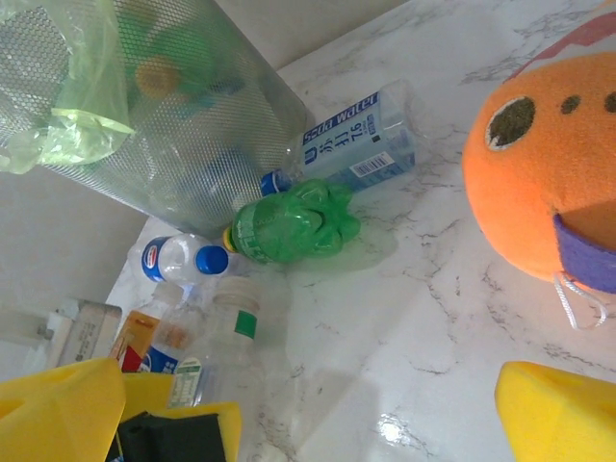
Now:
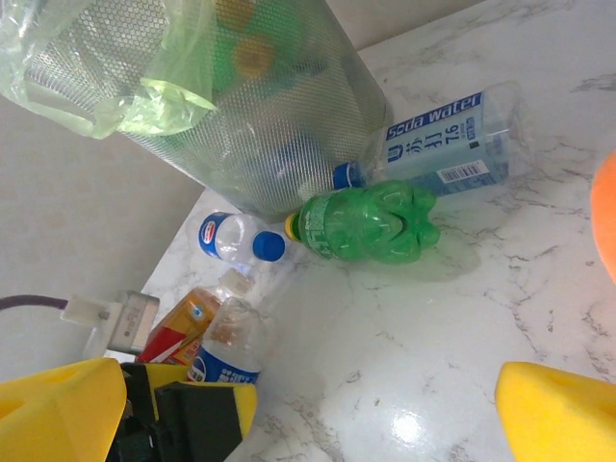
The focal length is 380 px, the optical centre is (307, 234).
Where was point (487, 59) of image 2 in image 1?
[390, 64]
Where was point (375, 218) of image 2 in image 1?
[298, 217]
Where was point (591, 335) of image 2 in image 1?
[489, 292]
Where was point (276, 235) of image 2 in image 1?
[218, 248]
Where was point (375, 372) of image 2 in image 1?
[317, 362]
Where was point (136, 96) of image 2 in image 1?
[50, 127]
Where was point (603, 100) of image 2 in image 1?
[483, 89]
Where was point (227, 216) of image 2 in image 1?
[168, 238]
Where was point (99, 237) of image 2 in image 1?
[41, 279]
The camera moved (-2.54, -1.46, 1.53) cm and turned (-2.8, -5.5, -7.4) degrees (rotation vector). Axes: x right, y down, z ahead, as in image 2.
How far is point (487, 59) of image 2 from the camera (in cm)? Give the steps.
Same point in image 1: (390, 64)
Lens distortion: small
Without the rotation = (390, 64) rotated by (2.8, 5.5, 7.4) degrees = (455, 51)
Disparity in x = 455 − 487 = -32 px
Pixels from centre = 455 − 307 = 148 px
Depth = (focal length × move right − pixels from centre × move ahead) / disparity = (380 × (-2.54) − 148 × 1.53) / (-32) = (-965.2 − 226.44) / (-32) = -1191.64 / (-32) = 37.2 cm
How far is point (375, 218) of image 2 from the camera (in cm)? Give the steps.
Same point in image 1: (298, 217)
Lens distortion: small
Without the rotation = (298, 217) rotated by (2.8, 5.5, 7.4) degrees = (338, 200)
Disparity in x = 338 − 375 = -37 px
Pixels from centre = 338 − 307 = 31 px
Depth = (focal length × move right − pixels from centre × move ahead) / disparity = (380 × (-2.54) − 31 × 1.53) / (-37) = (-965.2 − 47.43) / (-37) = -1012.63 / (-37) = 27.4 cm
